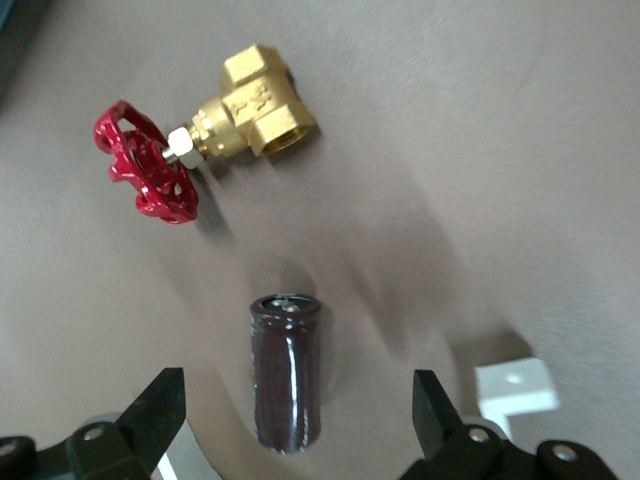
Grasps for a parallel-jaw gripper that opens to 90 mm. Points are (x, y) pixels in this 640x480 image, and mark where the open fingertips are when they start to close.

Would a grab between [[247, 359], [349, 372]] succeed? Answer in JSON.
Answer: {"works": true}

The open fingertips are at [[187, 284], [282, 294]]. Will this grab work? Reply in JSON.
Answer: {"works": false, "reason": "finger_hits_object"}

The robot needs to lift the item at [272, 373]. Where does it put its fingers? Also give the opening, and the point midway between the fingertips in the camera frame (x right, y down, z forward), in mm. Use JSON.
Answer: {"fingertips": [[246, 357], [346, 365]], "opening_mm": 48, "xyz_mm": [-13, 54, 177]}

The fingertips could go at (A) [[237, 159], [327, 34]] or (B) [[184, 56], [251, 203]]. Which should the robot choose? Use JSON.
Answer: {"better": "B", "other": "finger_hits_object"}

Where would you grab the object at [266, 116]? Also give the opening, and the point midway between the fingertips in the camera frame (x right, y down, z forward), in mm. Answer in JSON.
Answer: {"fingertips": [[182, 54], [239, 200]], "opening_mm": 62, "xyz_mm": [-45, -47, 156]}

